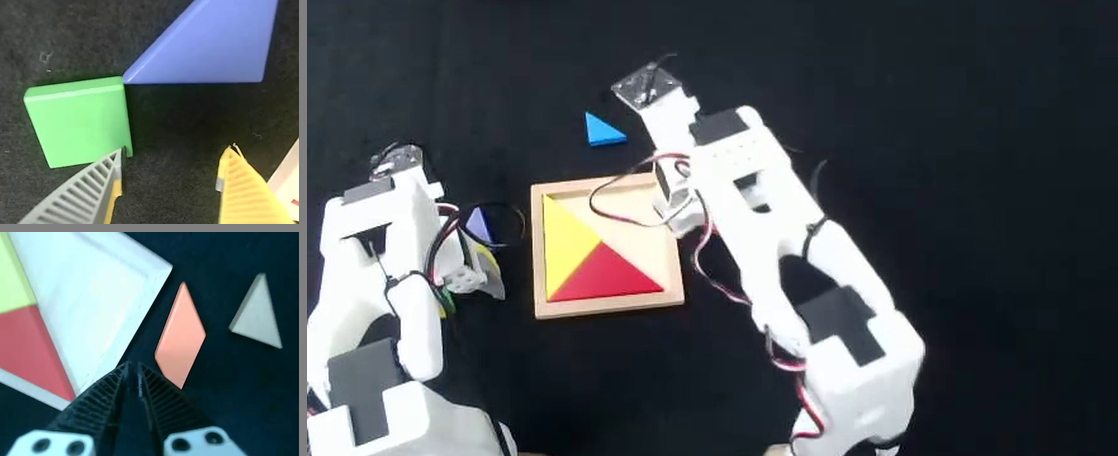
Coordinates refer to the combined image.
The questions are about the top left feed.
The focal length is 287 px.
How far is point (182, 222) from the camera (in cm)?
15.0
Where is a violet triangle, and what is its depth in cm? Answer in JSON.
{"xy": [216, 35], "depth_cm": 9.1}
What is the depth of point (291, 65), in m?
0.102
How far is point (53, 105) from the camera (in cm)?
10.5
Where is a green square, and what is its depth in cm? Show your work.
Location: (80, 117)
Endpoints: (34, 129), (127, 116)
Size in pixels = √((127 - 34)² + (129 - 116)²) = 94 px
Physical size ≈ 3.6 cm
Depth = focal length · physical size / size in pixels = 287 · 3.6 / 94 = 11.0 cm
